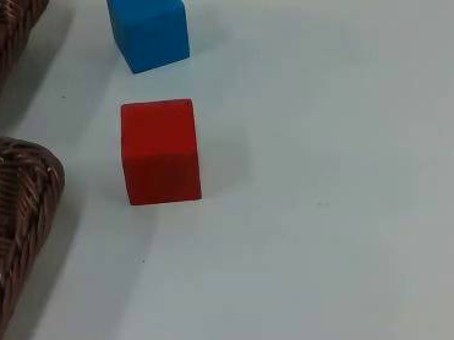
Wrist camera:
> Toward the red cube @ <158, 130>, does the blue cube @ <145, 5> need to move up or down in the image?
down
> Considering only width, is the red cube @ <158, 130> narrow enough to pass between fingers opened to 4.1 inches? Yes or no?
yes
